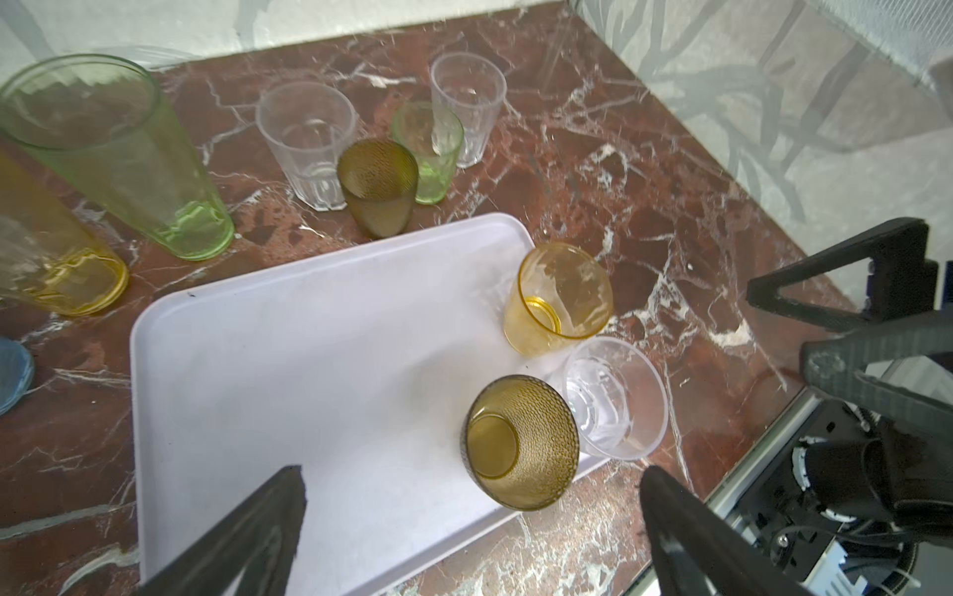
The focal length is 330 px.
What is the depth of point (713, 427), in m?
0.355
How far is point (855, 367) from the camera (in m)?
0.121
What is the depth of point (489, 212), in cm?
41.4
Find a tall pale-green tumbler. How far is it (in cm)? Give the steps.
Location: (87, 114)
Endpoints: (89, 198), (165, 99)
Size in pixels = √((165 − 89)² + (198 − 99)²) = 125 px
True size ≈ 8.6 cm
Depth = focal length × true size ÷ size in pixels = 330 × 8.6 ÷ 125 = 22.7 cm
